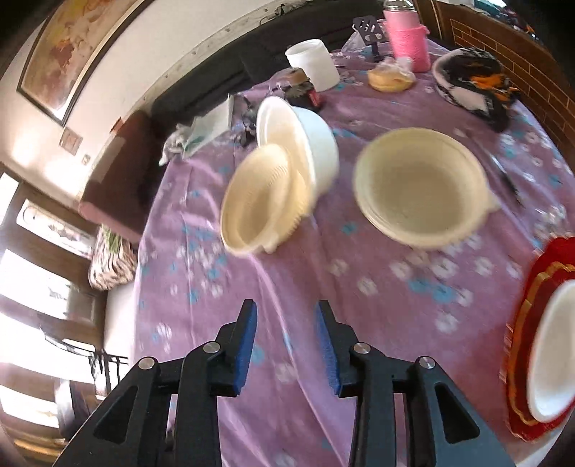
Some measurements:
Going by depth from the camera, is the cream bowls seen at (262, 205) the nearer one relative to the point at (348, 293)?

no

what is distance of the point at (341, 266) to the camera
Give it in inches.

9.3 inches

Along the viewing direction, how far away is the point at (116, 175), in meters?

1.089 meters

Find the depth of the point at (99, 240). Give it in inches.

79.3 inches

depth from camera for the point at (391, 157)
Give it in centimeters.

22.2 centimeters

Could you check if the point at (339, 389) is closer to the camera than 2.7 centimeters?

no

